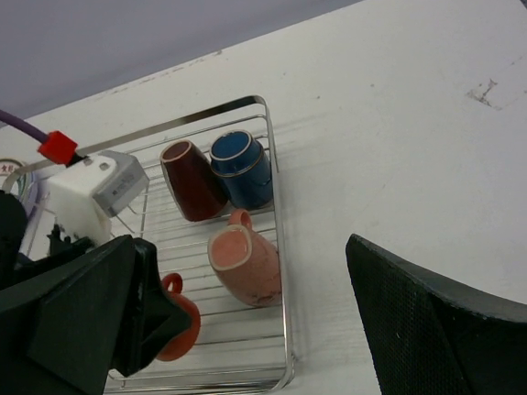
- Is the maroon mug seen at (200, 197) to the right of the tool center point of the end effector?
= no
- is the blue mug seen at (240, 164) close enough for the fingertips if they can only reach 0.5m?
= yes
